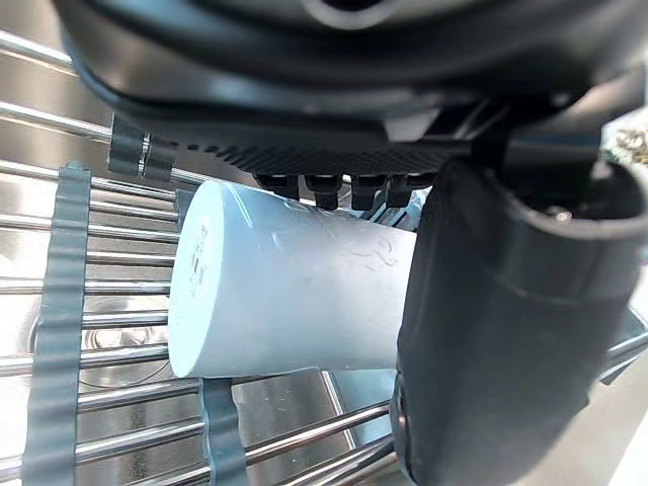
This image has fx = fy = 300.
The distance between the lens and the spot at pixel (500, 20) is 0.04 m.
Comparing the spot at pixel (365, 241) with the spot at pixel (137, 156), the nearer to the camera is the spot at pixel (365, 241).
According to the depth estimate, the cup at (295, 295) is 0.09 m from the camera.
